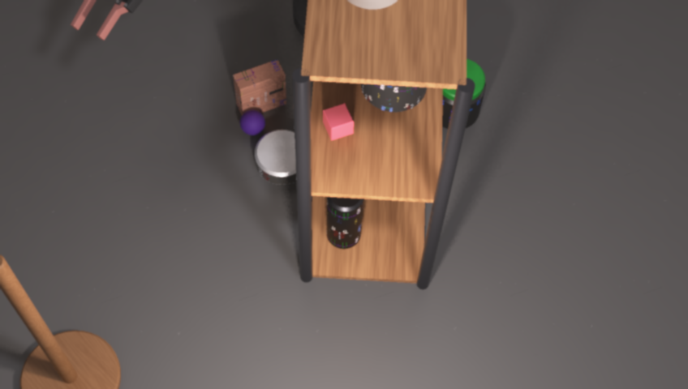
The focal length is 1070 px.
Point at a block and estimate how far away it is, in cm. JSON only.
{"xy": [337, 121], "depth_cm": 138.1}
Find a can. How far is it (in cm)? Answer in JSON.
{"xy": [277, 157], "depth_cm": 166.4}
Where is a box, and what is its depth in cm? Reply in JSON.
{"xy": [260, 87], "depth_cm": 167.8}
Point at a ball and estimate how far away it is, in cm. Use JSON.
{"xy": [252, 122], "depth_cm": 169.0}
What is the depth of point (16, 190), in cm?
166.7
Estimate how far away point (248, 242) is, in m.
1.63
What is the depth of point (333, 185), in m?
1.37
